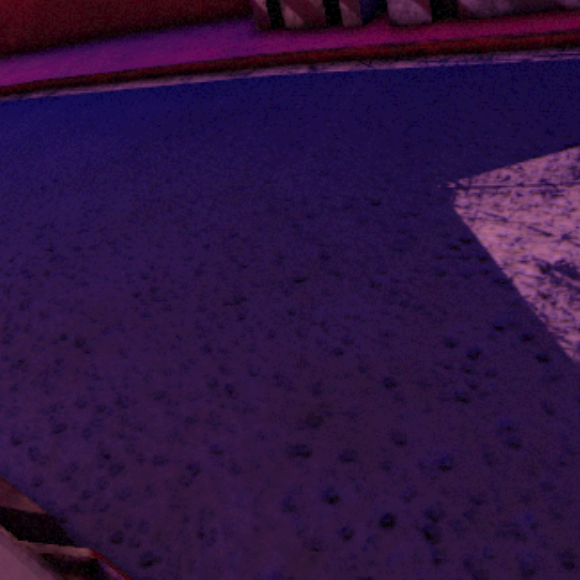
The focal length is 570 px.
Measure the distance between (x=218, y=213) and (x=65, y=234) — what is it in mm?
1162

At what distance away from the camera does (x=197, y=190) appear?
13.2 feet

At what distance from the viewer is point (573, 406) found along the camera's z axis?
2146mm

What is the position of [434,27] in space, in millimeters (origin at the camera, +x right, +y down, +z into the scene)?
(1340, -2441, 5041)

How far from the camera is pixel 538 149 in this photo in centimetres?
340

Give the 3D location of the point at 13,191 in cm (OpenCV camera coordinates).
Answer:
(-240, -86, 478)

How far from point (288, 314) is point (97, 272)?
1386mm

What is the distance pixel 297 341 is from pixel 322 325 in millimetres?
142

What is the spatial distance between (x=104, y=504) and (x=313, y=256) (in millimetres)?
1547

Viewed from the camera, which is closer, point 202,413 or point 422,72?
point 202,413

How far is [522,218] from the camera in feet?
9.72

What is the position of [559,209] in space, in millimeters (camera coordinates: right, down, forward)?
(1374, -428, 2946)

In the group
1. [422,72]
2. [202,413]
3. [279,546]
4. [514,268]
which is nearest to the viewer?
[279,546]

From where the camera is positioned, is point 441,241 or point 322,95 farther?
point 322,95

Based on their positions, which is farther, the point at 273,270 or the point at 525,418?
the point at 273,270

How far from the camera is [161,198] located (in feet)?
13.3

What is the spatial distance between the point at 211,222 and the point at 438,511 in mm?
2239

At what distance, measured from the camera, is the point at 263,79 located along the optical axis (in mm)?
5460

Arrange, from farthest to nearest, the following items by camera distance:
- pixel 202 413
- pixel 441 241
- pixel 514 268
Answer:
pixel 441 241 > pixel 514 268 > pixel 202 413

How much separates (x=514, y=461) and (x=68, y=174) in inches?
163

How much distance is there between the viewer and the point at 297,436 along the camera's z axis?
2.32 metres

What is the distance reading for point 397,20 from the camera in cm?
524

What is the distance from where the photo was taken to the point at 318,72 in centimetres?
525
